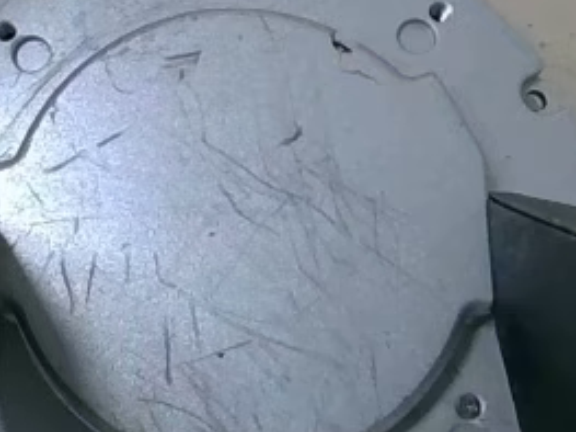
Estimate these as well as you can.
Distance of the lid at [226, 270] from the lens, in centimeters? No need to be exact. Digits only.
10
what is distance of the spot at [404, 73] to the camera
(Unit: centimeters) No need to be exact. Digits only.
11
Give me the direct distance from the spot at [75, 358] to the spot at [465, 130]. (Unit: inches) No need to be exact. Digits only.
2
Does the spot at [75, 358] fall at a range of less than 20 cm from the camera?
Yes.
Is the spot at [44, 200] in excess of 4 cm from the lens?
Yes.
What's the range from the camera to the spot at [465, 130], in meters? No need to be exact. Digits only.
0.10
